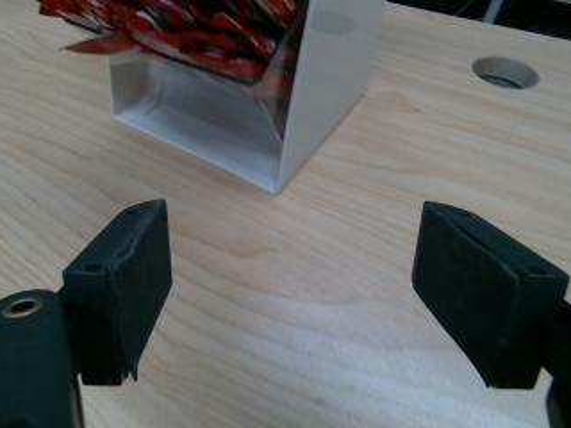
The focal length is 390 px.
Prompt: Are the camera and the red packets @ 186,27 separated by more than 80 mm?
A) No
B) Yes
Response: B) Yes

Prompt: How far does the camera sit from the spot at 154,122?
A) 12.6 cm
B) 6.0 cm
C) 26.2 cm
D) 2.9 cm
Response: C) 26.2 cm

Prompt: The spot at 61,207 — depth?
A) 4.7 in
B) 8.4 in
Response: B) 8.4 in

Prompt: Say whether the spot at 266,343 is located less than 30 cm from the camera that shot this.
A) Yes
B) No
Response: A) Yes

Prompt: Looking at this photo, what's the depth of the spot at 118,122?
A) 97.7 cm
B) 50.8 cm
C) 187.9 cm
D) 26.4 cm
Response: D) 26.4 cm

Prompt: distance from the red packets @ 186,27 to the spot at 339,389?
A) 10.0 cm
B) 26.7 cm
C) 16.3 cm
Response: C) 16.3 cm

